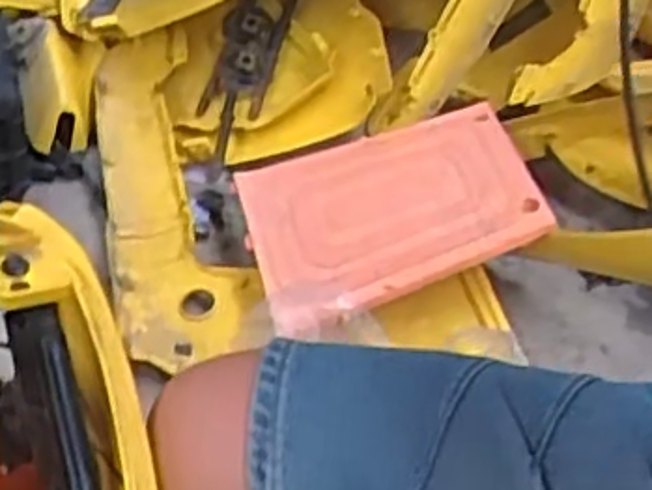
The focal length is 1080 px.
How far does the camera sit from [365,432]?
1.726ft

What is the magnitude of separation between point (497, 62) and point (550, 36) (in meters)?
0.084

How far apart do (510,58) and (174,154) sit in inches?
19.44

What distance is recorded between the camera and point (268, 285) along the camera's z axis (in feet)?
3.948

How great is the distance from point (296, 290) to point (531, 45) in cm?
58.7

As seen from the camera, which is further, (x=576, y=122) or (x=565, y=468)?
(x=576, y=122)

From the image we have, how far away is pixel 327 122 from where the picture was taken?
144.8 centimetres

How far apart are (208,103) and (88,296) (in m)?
0.952

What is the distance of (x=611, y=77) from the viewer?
1.330 m

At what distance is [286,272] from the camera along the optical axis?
119.5cm

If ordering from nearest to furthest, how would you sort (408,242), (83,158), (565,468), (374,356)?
(565,468)
(374,356)
(408,242)
(83,158)

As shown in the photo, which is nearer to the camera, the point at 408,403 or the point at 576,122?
the point at 408,403

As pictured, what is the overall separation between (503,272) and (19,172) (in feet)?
2.126

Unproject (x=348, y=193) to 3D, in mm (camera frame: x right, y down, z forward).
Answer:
(26, -60, 1257)

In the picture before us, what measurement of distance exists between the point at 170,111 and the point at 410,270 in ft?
1.675

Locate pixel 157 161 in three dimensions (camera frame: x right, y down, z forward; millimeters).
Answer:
(-222, -110, 1419)

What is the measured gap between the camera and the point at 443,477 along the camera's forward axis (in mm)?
512

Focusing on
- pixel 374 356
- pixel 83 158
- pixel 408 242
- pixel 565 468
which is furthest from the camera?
pixel 83 158

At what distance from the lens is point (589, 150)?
134.2 cm

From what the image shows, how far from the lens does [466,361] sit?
570 millimetres

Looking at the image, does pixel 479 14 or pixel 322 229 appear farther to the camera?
pixel 479 14

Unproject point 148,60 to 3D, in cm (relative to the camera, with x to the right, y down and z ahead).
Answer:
(-25.2, -26.1, 152.2)

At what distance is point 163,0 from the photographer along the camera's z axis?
1462mm
